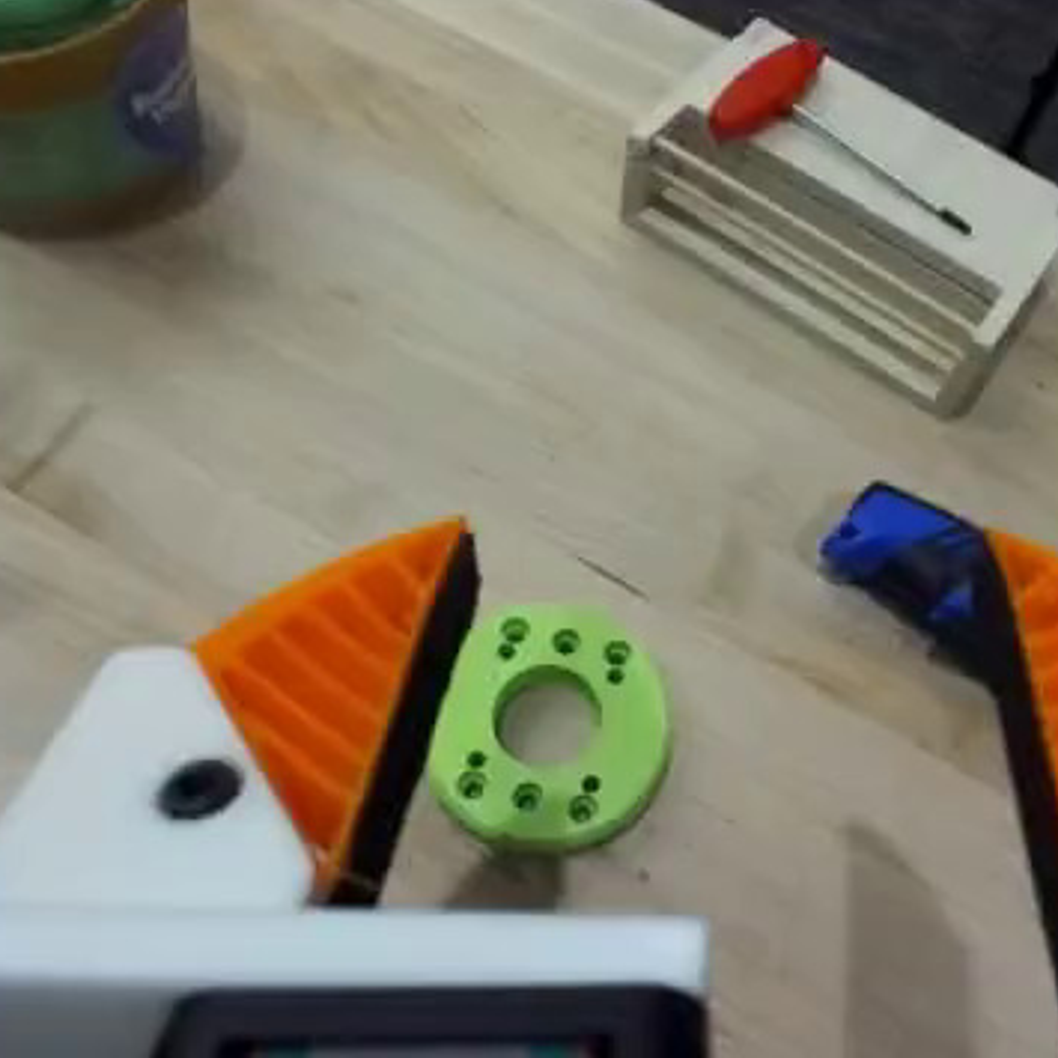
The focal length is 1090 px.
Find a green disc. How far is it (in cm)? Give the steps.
Pixel: (537, 809)
Edges: (525, 850), (585, 610)
Apparent span = sqrt((585 - 525)^2 + (850 - 610)^2) = 247 px
Real span: about 8.6 cm
Distance = focal length * real span / apparent span = 1090 * 8.6 / 247 = 38.0 cm
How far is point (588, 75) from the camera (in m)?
0.568
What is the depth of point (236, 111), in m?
0.519
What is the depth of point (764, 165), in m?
0.489
